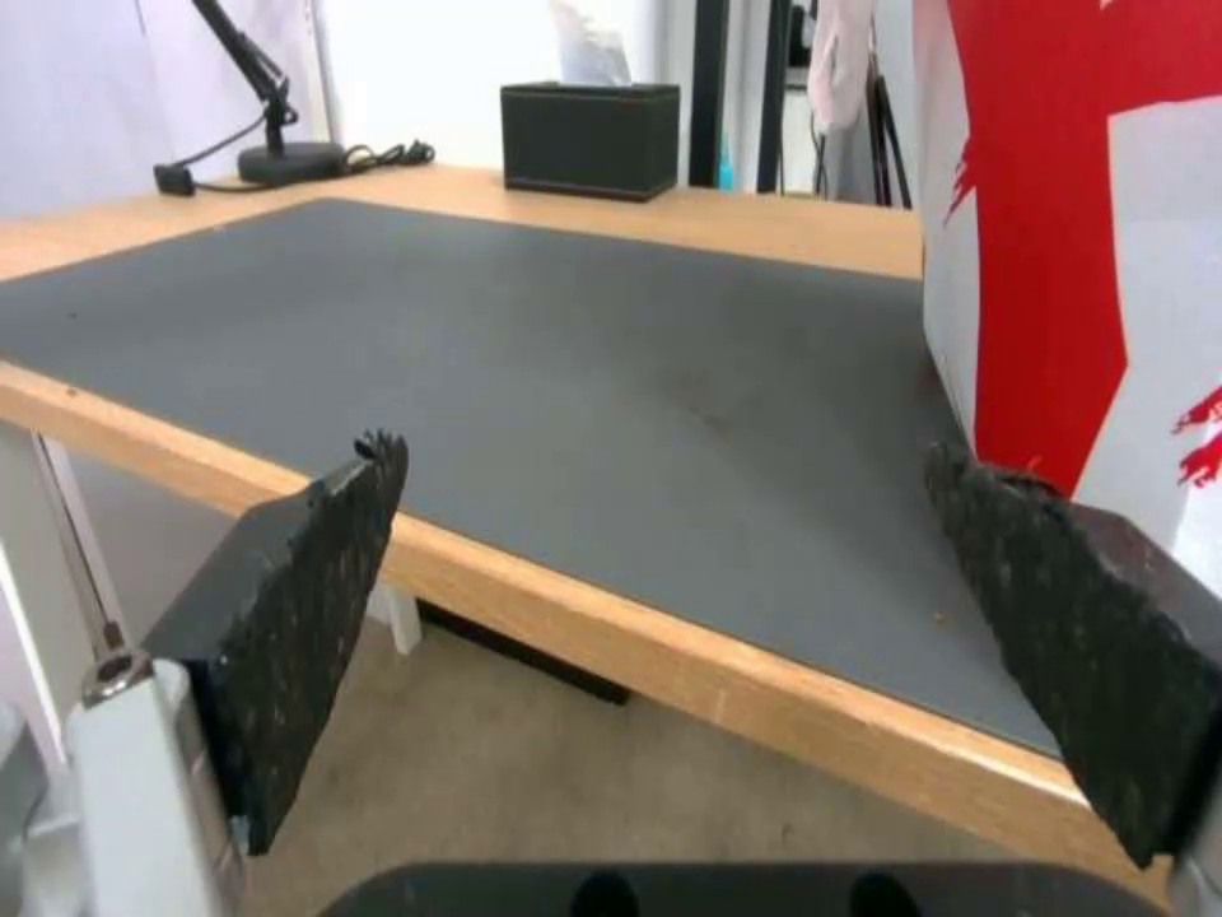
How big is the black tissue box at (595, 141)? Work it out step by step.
True size ≈ 22.5 cm
Edges: (503, 140), (678, 143)
Apparent size = √((678 - 503)² + (143 - 140)²) = 175 px
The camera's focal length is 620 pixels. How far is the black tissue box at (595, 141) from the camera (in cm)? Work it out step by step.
Depth = focal length × true size / apparent size = 620 × 22.5 / 175 = 79.7 cm
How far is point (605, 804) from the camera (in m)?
1.058
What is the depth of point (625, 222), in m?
0.684
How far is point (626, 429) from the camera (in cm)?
33.8
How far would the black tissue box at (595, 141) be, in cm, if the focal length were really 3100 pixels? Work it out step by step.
Depth = focal length × true size / apparent size = 3100 × 22.5 / 175 = 398.6 cm
